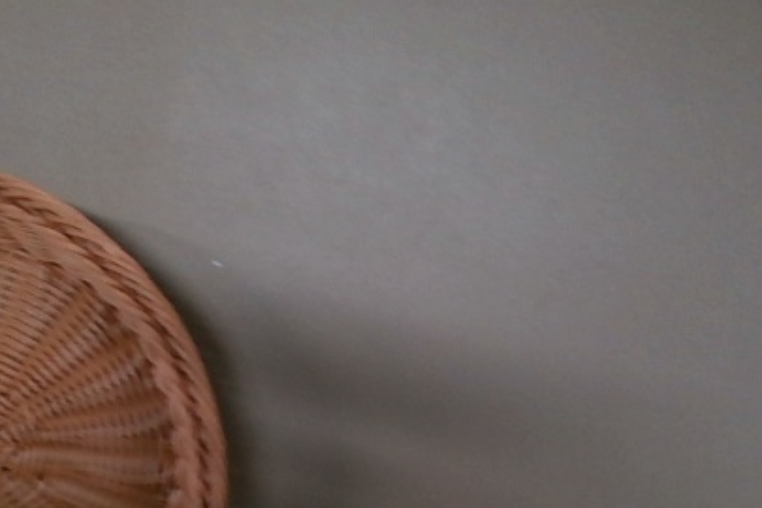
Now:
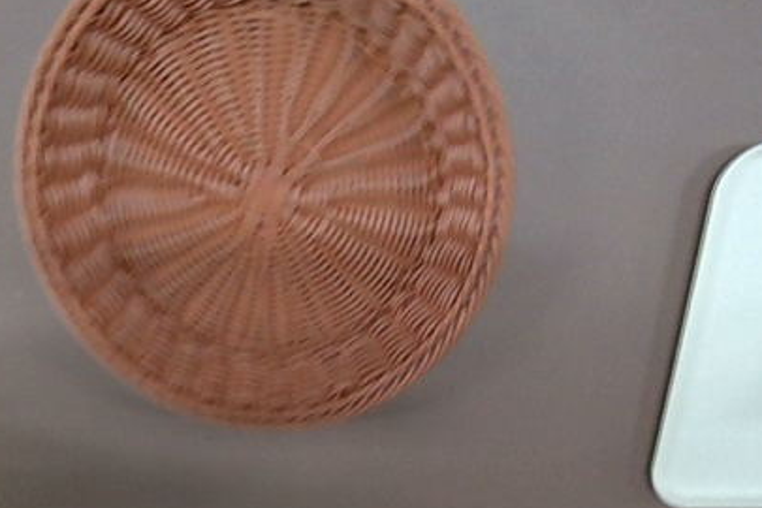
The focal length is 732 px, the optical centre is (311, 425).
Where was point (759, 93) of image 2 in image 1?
[545, 490]
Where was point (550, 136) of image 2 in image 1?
[309, 469]
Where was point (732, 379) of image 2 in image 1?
out of view
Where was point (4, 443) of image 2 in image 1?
out of view
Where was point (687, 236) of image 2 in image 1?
out of view
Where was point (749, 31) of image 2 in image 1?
[540, 424]
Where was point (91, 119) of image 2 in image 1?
out of view
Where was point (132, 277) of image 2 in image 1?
out of view
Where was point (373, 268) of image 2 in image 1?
out of view
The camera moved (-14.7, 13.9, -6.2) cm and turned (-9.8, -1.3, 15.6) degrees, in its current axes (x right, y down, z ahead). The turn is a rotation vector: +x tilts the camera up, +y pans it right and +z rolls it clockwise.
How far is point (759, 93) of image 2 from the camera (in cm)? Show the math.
Same point in image 1: (545, 490)
Lens distortion: small
Corrected for the turn = (545, 490) rotated by (9.8, 1.3, -15.6) degrees = (557, 297)
Disparity in y = 297 − 93 = 204 px
Pixels from centre = 297 − 425 = -128 px
Depth = (focal length × move down − pixels from centre × move ahead) ÷ disparity = (732 × 13.9 − (-128) × (-6.2)) ÷ 204 = (10174.8 − 793.6) ÷ 204 = 9381.2 ÷ 204 = 46.0 cm
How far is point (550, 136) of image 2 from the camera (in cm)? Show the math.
Same point in image 1: (309, 469)
Lens distortion: small
Corrected for the turn = (309, 469) rotated by (9.8, 1.3, -15.6) degrees = (320, 342)
Disparity in x = 320 − 550 = -230 px
Pixels from centre = 320 − 311 = 9 px
Depth = (focal length × move right − pixels from centre × move ahead) ÷ disparity = (732 × (-14.7) − 9 × (-6.2)) ÷ (-230) = (-10760.4 − (-55.8)) ÷ (-230) = -10704.6 ÷ (-230) = 46.5 cm
